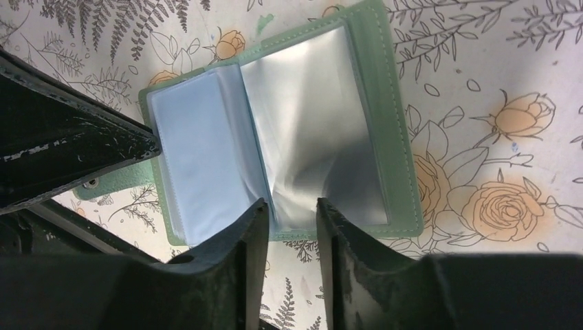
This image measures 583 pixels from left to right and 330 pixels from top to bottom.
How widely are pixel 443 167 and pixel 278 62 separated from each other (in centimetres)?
9.2

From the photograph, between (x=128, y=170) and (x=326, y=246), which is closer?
(x=326, y=246)

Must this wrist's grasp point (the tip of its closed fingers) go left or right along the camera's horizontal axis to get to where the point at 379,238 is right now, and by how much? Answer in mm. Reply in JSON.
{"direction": "right", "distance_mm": 43}

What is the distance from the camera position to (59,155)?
14.5cm

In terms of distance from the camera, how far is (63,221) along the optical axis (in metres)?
0.260

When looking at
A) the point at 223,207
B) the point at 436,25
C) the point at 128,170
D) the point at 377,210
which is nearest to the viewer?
the point at 436,25

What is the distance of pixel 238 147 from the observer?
157mm

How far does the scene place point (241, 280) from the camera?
0.073 meters

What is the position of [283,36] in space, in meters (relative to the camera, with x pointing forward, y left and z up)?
(0.148, 0.005, 0.066)

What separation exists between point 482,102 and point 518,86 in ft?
0.043

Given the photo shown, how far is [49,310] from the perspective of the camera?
0.099 feet

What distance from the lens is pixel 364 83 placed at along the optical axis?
0.135m

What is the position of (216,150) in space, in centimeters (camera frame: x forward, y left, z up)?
(16.2, 4.3, 1.0)

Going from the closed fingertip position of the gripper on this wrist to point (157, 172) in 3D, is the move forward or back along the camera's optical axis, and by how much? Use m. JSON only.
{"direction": "forward", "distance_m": 0.044}

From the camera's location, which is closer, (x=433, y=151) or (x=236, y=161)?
(x=433, y=151)

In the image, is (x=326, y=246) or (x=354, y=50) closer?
(x=326, y=246)

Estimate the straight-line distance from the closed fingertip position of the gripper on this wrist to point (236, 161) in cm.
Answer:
3.8

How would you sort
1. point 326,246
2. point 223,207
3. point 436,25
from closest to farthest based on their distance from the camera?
1. point 326,246
2. point 436,25
3. point 223,207

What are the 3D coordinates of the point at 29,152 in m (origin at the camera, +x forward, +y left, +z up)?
(0.134, 0.121, 0.007)

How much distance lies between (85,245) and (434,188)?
0.276 m

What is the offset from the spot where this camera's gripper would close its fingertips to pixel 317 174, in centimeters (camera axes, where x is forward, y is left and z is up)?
(0.0, -1.3, 1.5)

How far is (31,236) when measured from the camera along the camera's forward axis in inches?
11.08

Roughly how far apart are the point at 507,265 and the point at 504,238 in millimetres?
115

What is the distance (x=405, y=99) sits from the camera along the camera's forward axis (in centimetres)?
13.1

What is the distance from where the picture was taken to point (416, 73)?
0.128 meters

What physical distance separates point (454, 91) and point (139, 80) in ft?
0.600

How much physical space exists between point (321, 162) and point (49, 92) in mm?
128
